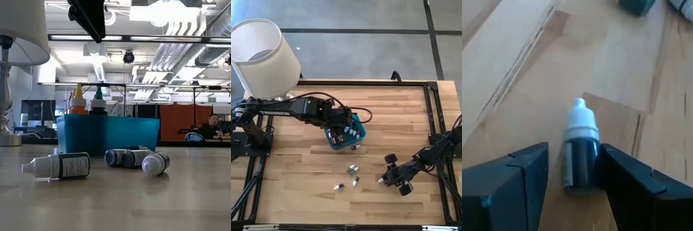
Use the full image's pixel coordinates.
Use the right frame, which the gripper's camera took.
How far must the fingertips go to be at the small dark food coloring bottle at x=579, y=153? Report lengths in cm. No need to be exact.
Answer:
1
